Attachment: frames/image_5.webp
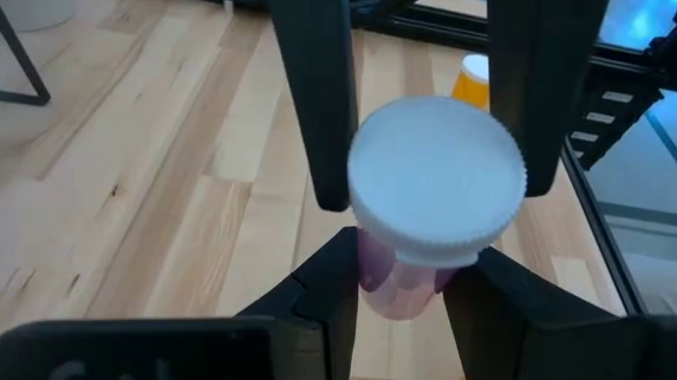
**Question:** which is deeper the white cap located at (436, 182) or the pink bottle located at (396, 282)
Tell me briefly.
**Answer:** The farther one is the pink bottle.

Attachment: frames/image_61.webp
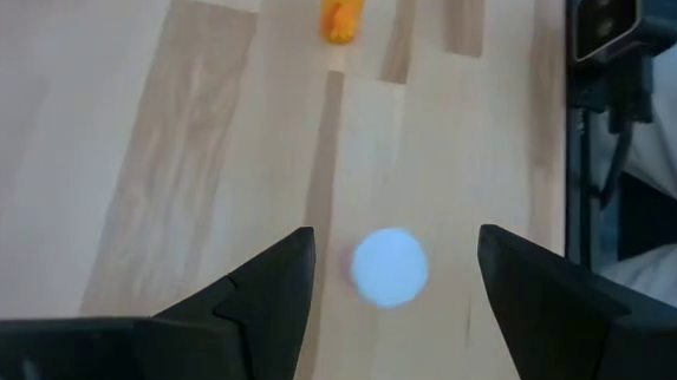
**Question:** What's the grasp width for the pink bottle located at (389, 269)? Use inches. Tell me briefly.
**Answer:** Looks like 1.1 inches.

